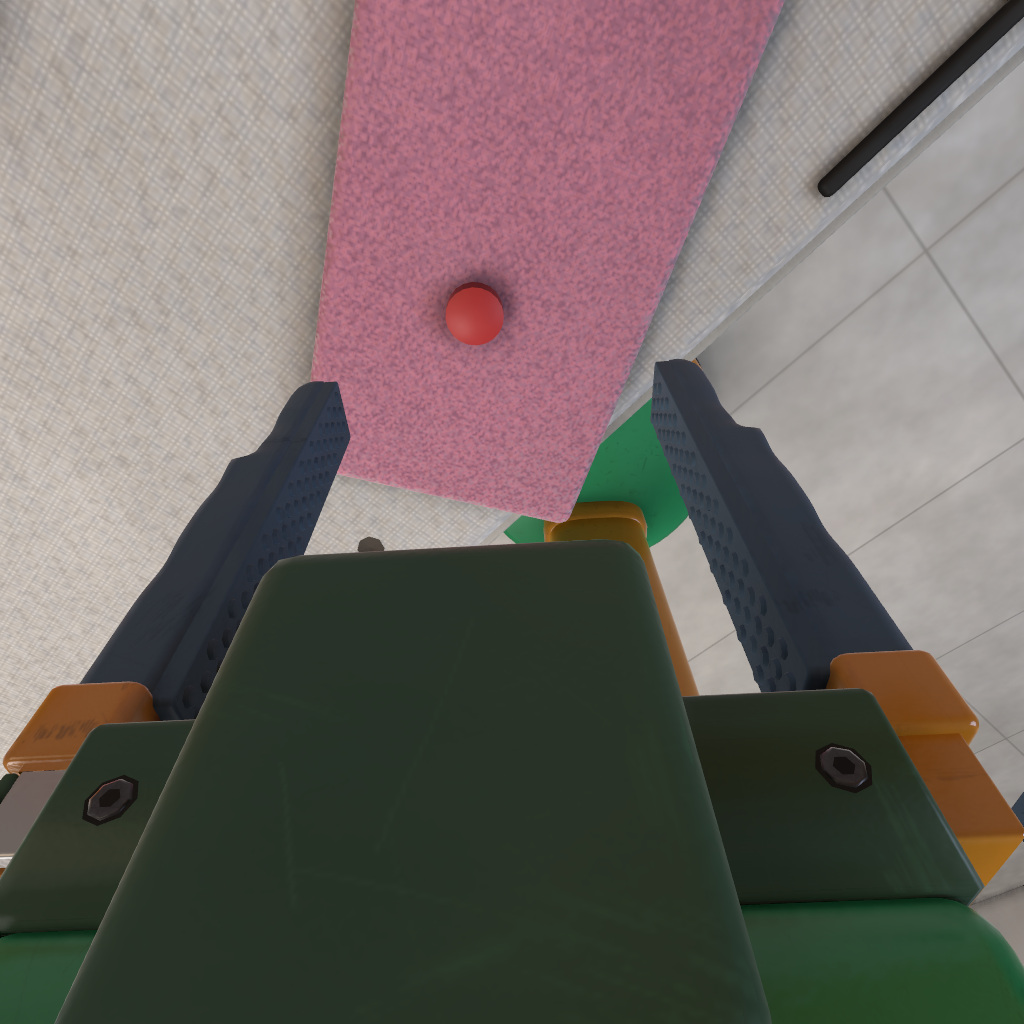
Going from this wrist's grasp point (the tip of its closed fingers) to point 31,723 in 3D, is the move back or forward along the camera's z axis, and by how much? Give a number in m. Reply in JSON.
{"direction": "back", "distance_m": 0.090}

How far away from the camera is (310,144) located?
0.241m

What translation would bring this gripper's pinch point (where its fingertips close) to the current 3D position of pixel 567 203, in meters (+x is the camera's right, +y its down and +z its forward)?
(0.025, -0.090, 0.078)

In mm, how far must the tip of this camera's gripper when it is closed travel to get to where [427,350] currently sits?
122

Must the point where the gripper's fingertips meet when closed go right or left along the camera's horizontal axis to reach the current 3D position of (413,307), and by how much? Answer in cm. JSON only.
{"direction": "left", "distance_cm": 3.7}

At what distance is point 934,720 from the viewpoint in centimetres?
7.0

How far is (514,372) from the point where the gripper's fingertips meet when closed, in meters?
0.121

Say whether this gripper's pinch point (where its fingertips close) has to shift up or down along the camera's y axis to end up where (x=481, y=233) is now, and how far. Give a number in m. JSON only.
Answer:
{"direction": "up", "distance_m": 0.081}

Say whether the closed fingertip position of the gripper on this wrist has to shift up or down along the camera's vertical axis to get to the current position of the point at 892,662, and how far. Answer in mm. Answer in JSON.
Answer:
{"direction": "down", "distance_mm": 48}

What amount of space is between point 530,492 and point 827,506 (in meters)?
1.100

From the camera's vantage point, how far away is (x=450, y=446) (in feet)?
0.994

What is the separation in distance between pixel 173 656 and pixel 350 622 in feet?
0.186

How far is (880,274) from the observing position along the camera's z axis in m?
0.985

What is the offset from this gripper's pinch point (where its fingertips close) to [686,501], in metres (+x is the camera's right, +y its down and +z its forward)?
(0.041, 0.027, -0.031)

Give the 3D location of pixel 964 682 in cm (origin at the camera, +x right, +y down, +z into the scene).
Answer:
(111.5, 42.0, 155.6)

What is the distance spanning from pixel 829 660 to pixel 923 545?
4.806ft

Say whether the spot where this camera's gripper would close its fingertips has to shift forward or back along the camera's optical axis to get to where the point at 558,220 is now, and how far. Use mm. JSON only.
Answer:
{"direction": "forward", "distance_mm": 81}

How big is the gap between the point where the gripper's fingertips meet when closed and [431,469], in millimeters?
149

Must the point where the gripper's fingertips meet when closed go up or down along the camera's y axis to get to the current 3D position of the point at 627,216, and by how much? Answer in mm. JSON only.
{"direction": "up", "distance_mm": 86}

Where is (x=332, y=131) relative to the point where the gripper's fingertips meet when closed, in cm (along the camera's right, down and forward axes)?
(-6.4, -11.5, 7.3)
